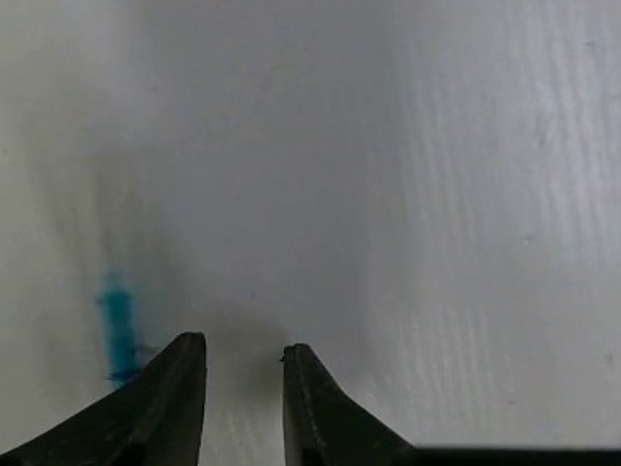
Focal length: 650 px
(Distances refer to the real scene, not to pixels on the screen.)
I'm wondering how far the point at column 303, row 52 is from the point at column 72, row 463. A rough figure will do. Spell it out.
Four inches
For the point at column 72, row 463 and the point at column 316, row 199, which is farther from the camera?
The point at column 316, row 199
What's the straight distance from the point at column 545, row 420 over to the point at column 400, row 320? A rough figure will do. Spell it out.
Two inches
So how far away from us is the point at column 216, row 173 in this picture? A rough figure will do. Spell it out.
Six inches
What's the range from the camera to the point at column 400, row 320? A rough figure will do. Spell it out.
Six inches
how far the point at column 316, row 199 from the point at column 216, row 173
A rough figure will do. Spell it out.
One inch
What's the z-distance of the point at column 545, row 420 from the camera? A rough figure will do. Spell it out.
Six inches
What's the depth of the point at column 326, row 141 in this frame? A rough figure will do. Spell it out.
Six inches
